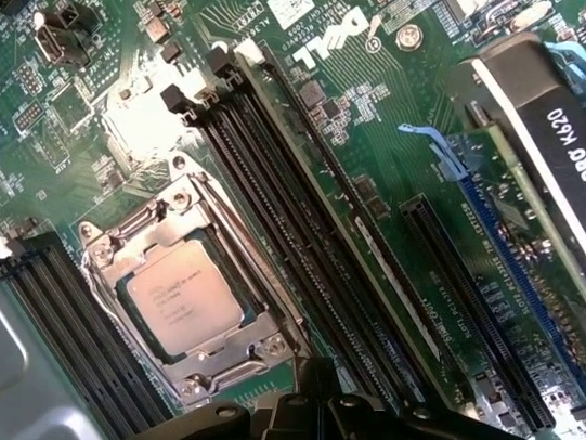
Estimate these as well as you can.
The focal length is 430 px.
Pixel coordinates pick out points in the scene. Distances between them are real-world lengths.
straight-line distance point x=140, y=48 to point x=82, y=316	5 inches
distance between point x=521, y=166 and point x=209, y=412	3 inches
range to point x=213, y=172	7 inches
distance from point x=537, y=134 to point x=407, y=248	3 inches
